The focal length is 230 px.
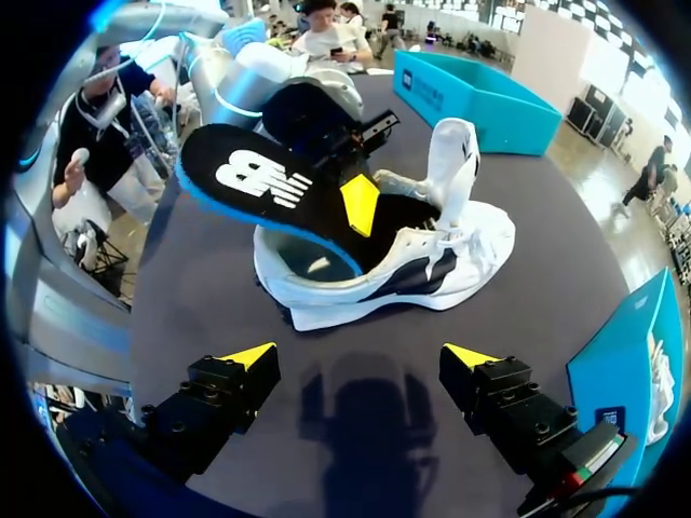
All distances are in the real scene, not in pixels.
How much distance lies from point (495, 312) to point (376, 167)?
0.916 ft

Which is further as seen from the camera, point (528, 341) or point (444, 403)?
point (528, 341)

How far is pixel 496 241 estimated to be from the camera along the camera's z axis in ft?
0.70

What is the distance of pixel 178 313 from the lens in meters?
0.24

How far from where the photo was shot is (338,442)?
0.580ft

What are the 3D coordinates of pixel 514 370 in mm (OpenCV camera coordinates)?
(59, 40, 65)

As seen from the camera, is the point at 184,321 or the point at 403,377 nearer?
the point at 403,377

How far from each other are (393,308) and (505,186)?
31.0cm

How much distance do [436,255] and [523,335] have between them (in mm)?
169

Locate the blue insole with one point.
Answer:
[259,183]

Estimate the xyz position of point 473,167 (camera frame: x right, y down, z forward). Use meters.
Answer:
(0.069, -0.060, 0.118)

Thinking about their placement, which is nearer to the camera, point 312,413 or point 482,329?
point 312,413

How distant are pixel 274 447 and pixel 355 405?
105 millimetres

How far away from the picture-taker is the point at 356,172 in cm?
17.0

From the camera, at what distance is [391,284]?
0.19 metres

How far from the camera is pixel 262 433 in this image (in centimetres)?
17.8

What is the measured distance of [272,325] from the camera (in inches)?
9.27

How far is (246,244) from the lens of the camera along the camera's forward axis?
0.938 ft
